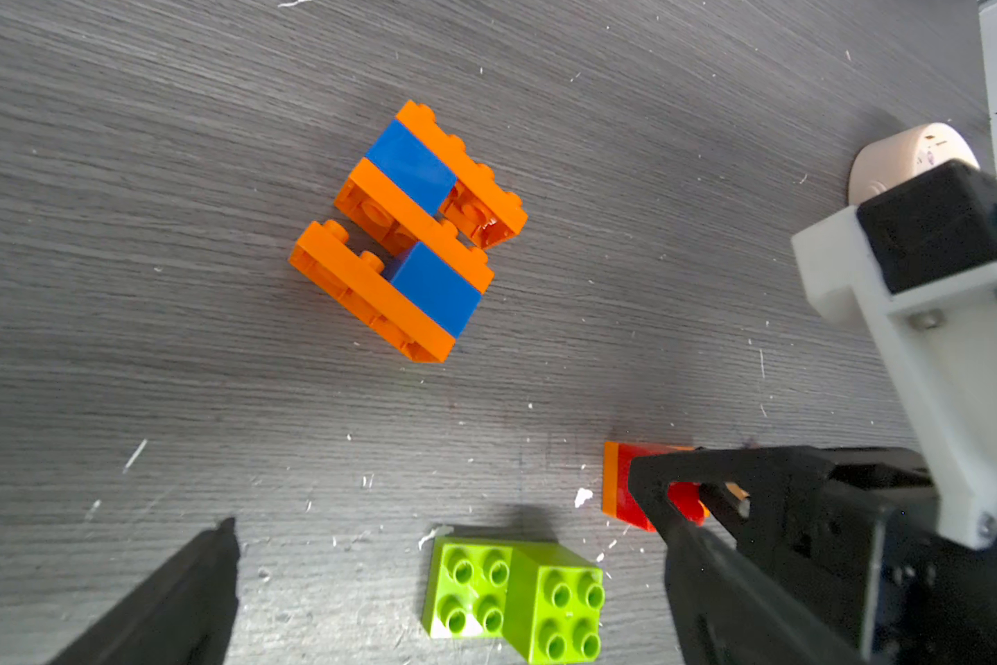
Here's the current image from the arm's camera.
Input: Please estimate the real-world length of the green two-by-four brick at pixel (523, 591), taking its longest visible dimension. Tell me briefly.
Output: It comes to about 6.6 centimeters.
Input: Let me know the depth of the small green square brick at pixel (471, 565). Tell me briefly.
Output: Estimated at 18.0 centimeters.
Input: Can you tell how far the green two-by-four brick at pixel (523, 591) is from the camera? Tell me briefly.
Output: About 18.0 centimeters from the camera.
